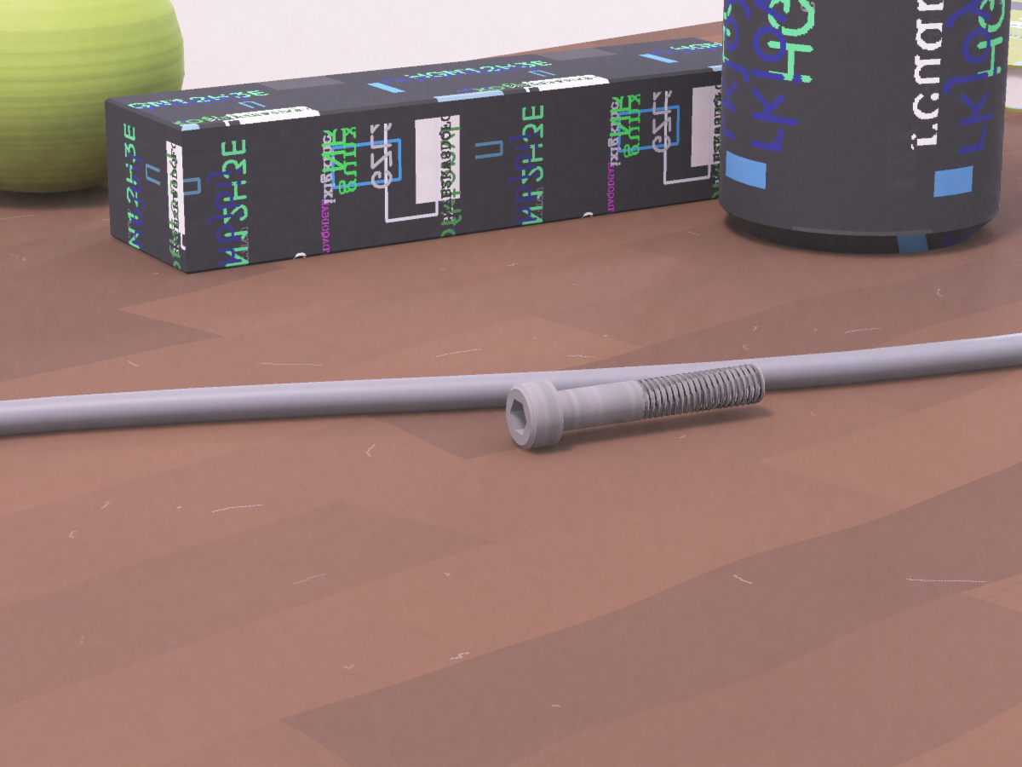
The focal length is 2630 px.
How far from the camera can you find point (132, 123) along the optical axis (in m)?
0.64

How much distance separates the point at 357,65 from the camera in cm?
320.5

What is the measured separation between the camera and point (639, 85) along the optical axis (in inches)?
26.65

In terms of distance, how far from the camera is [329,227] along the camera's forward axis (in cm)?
63.9

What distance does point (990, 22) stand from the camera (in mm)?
633

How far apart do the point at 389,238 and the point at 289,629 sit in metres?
0.25

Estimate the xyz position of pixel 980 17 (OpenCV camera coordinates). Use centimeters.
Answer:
(11.2, -8.8, 62.9)

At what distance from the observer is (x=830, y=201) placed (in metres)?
0.63

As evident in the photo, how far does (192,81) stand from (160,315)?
271.3cm

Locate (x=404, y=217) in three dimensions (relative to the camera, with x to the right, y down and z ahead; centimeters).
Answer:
(-2.6, -4.1, 64.9)

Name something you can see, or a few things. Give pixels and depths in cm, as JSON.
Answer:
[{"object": "box", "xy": [411, 152], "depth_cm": 64.6}]

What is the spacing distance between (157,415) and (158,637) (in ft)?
0.35

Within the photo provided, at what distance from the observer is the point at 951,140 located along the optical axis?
0.63 metres

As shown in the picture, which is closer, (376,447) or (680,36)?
(376,447)

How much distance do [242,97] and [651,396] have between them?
0.19 m

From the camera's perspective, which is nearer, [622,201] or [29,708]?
[29,708]

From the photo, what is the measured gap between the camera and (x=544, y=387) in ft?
1.62

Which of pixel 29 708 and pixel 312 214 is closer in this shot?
pixel 29 708
